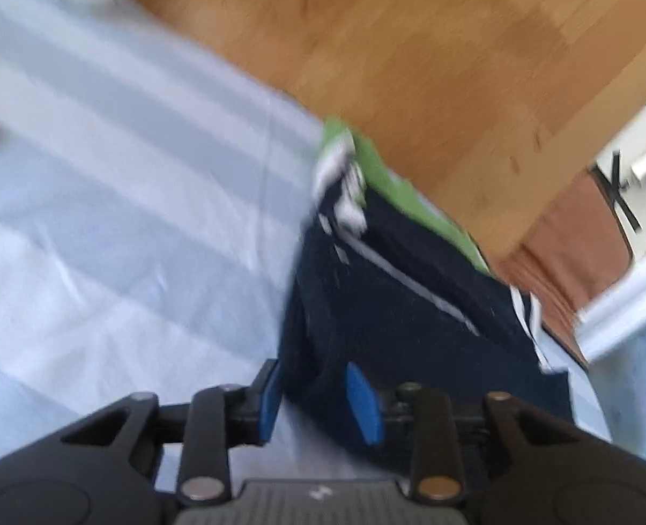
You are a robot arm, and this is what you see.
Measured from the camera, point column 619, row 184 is 60.2 cm away.
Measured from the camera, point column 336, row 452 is 17.6 cm away.
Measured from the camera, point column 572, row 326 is 80.3 cm away.
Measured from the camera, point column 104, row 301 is 15.3 cm away.
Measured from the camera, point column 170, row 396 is 14.7 cm away.
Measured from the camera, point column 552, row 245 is 67.5 cm away.
